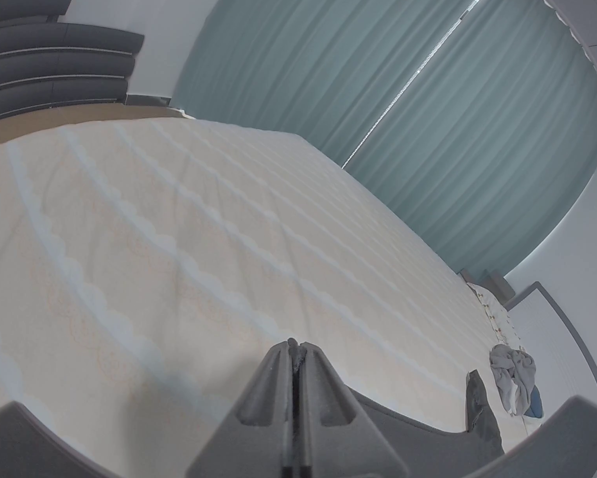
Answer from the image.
Q1. Compare the depth of the point at x=192, y=125 and the point at x=234, y=362; which is closer to the camera?
A1. point at x=234, y=362

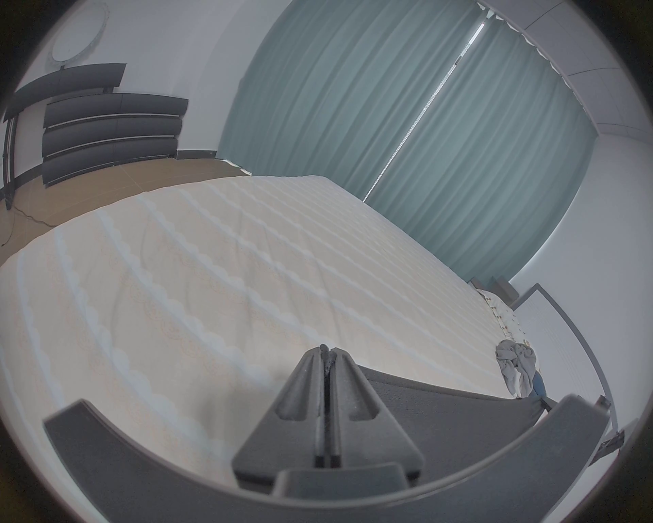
Q2. Compare the depth of the point at x=358, y=248 and the point at x=167, y=202; which is closer to the camera?
A2. point at x=167, y=202

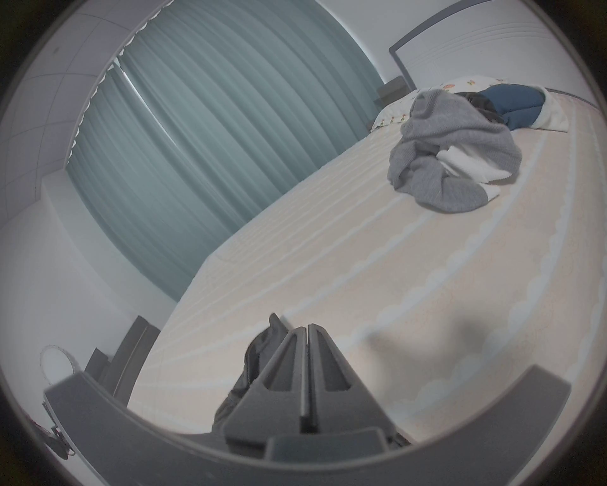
Q3. Compare the depth of the point at x=387, y=223 and the point at x=255, y=252; which is closer to the camera?
A3. point at x=387, y=223

